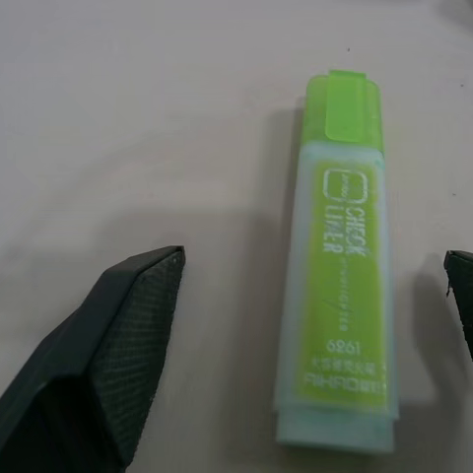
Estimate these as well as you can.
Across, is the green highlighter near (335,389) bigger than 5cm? no
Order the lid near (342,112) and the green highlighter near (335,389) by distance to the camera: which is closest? The green highlighter, by the look of it.
